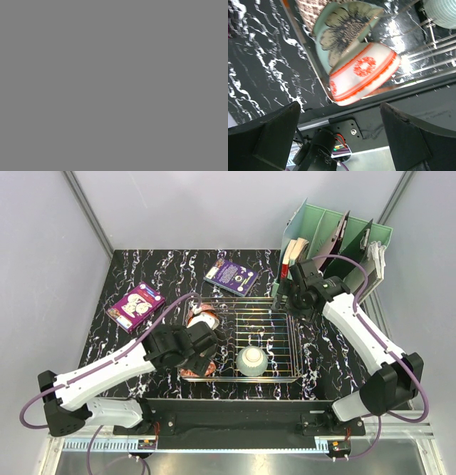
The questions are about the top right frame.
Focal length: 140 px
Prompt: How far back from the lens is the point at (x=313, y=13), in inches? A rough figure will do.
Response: 6 in from the camera.

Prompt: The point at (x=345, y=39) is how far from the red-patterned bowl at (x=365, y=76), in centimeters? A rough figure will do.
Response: They're about 5 cm apart.

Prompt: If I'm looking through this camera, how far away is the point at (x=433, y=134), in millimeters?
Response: Roughly 67 mm.

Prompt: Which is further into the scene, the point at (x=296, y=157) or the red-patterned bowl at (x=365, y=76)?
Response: The point at (x=296, y=157) is the more distant one.

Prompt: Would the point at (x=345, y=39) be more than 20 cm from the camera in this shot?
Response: No.

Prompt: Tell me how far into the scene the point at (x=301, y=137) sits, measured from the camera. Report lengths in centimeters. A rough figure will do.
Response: It's 41 cm away.

